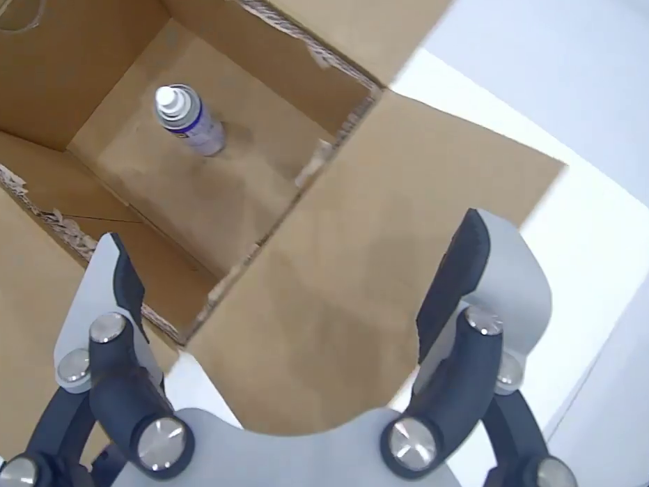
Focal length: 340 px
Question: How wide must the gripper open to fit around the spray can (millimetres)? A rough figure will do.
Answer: About 40 millimeters.

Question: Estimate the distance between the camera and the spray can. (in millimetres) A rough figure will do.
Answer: About 303 millimeters.

